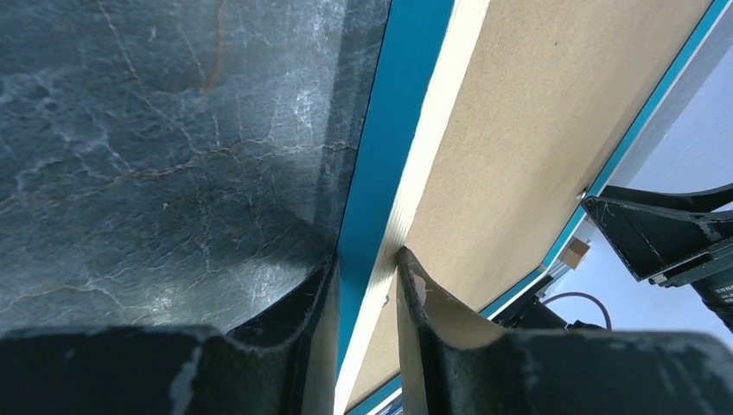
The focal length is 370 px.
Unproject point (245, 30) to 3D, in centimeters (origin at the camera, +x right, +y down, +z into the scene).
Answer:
(-2.7, -3.7, 7.8)

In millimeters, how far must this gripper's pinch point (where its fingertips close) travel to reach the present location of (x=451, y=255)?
97

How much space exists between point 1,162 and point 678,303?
0.890 metres

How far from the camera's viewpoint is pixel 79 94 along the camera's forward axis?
0.065 m

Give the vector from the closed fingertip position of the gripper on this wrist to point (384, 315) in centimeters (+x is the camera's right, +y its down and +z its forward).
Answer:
(0.8, 4.0, 5.5)

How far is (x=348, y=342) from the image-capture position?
0.525ft

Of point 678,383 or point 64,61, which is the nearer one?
point 678,383

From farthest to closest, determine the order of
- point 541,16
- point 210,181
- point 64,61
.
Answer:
point 541,16 → point 210,181 → point 64,61

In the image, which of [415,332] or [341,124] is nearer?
[415,332]

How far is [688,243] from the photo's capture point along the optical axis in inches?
11.65

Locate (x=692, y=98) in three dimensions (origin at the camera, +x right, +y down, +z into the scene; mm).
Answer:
(518, -179, 599)

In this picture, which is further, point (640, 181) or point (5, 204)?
point (640, 181)

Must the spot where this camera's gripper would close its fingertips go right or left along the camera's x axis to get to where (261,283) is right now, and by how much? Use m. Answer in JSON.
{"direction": "left", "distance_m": 0.037}

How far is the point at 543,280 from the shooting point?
1.938 ft

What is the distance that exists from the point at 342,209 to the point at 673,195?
1.230 ft

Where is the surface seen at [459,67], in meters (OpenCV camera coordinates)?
(0.026, -0.042, 0.112)

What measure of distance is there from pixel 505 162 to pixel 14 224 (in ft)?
0.656

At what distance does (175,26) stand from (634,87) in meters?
0.352

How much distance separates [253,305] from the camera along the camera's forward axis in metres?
0.134

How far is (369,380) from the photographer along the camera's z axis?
25.3 cm

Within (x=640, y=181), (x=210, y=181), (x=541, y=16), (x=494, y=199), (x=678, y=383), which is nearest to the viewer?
(x=678, y=383)

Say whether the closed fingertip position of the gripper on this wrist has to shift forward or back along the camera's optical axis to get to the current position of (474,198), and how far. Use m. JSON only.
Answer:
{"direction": "forward", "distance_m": 0.057}

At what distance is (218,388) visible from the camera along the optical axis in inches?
1.47

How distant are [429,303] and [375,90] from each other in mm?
64

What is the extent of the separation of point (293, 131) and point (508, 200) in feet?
0.601

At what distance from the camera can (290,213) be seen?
0.120m

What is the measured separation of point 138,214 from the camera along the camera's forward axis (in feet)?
0.280
